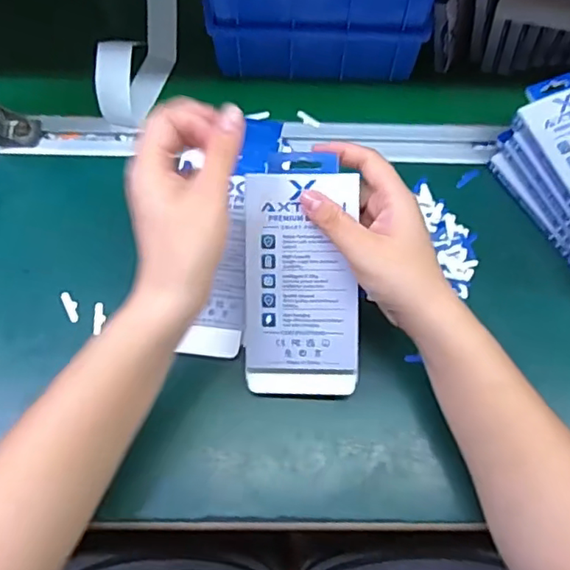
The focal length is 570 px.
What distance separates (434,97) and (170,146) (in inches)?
14.18

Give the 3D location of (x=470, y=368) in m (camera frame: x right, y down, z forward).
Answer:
(0.118, 0.052, 0.360)

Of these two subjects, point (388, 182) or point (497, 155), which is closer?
point (388, 182)

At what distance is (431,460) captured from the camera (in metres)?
0.412

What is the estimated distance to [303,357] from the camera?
40.2 cm

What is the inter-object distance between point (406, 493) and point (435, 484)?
22 mm

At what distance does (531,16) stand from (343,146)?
23.7cm

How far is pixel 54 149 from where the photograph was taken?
51.9 cm

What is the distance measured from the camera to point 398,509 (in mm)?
402

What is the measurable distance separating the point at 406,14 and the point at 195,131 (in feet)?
0.786

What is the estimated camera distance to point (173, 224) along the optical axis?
1.097ft

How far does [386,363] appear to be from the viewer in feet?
1.437

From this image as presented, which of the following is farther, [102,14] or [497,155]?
[102,14]

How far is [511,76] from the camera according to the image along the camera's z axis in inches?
21.37

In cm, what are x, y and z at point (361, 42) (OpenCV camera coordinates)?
(6.8, -21.4, 49.3)

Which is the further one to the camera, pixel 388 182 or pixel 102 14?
pixel 102 14

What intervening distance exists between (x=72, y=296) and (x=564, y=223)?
1.304 ft

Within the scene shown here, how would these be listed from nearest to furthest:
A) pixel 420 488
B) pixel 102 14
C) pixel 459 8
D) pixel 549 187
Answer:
pixel 420 488, pixel 549 187, pixel 459 8, pixel 102 14

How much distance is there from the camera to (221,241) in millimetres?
340

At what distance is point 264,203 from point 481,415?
0.197m

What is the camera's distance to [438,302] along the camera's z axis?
0.365m

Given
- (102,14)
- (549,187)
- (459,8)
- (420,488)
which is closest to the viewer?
(420,488)

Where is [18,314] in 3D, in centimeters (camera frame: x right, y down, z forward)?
(-20.7, 2.2, 45.5)
